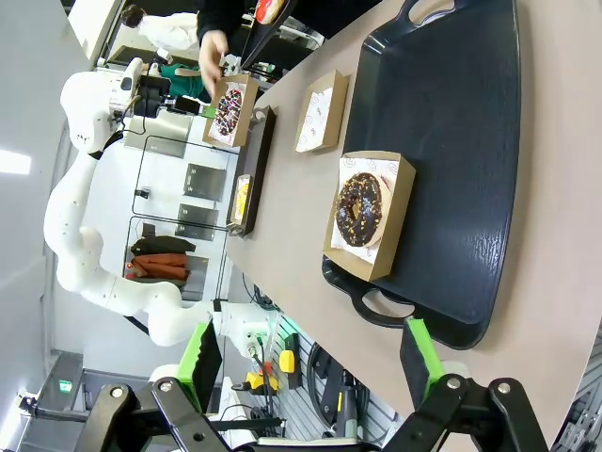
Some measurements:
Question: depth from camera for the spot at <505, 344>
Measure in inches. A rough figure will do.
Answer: Roughly 9 inches from the viewpoint.

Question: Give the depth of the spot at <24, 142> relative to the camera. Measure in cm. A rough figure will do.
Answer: 235 centimeters or so.

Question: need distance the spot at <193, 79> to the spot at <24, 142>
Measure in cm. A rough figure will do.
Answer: Somewhere around 175 centimeters.

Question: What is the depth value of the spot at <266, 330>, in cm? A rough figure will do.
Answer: It's roughly 106 centimeters from the lens.

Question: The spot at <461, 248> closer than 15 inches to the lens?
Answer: Yes

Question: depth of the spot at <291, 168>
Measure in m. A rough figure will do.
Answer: It's 0.75 meters away.

